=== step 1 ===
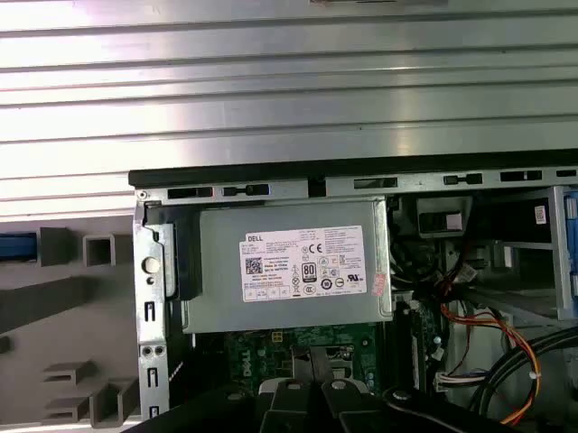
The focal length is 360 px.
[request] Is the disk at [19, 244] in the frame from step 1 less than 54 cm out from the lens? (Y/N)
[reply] Y
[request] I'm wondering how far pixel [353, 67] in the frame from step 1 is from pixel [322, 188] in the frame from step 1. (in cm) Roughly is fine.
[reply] They're about 23 cm apart.
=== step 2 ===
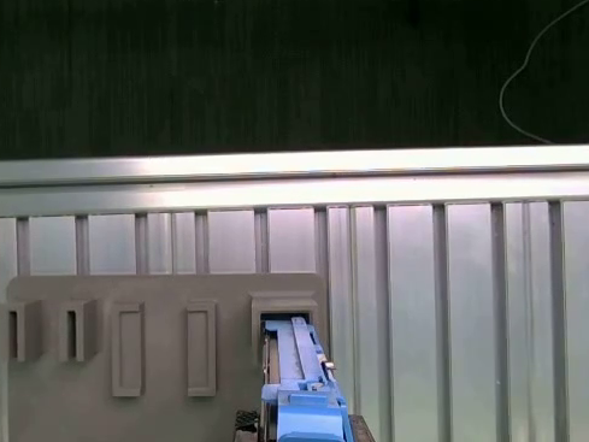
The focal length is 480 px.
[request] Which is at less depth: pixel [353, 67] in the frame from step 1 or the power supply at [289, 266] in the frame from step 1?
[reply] The power supply at [289, 266] in the frame from step 1 sits closer.
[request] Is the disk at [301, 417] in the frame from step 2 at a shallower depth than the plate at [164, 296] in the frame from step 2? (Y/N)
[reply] Y
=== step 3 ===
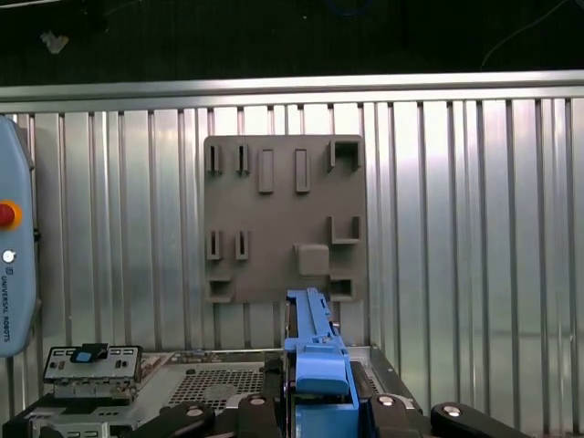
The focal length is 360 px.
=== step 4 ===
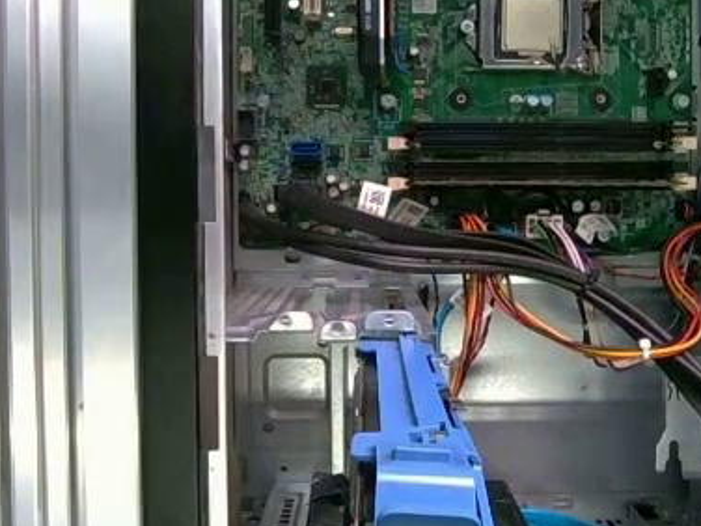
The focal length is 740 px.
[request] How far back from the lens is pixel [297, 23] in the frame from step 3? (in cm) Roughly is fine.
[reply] The depth is 129 cm.
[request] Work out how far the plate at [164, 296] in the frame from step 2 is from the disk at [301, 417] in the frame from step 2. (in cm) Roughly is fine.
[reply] Estimated: 19 cm.
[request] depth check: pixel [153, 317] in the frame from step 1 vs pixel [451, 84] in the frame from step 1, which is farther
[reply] That would be pixel [451, 84] in the frame from step 1.
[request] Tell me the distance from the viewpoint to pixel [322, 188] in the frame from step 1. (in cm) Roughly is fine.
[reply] Its depth is about 22 cm.
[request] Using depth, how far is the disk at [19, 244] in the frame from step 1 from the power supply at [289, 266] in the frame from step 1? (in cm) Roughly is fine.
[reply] It comes to 26 cm.
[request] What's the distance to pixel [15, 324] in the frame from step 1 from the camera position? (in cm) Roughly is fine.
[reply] I'd say 27 cm.
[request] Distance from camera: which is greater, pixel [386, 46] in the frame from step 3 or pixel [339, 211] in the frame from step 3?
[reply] Pixel [386, 46] in the frame from step 3 is the more distant one.
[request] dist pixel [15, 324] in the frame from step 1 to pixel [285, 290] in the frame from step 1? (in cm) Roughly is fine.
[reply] They're about 22 cm apart.
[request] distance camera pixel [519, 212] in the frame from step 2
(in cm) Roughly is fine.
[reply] It's roughly 33 cm from the lens.
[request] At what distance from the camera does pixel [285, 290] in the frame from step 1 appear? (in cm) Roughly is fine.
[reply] Estimated at 22 cm.
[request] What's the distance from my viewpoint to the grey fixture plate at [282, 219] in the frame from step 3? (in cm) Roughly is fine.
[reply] That's 47 cm.
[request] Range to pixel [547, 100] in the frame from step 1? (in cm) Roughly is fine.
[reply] Pixel [547, 100] in the frame from step 1 sits about 39 cm away.
